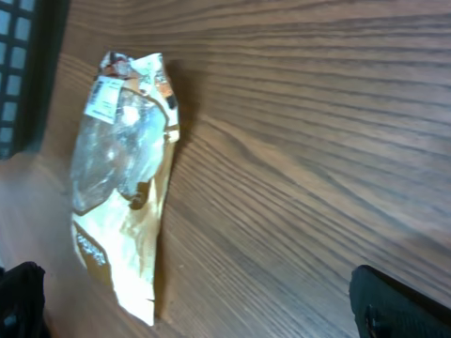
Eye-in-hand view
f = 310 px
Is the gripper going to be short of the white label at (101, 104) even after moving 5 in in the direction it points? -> Yes
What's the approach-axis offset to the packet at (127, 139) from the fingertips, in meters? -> Approximately 0.183 m.
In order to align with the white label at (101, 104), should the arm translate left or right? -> Left!
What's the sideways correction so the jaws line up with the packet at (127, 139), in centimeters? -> I'd say 7.0 cm left.
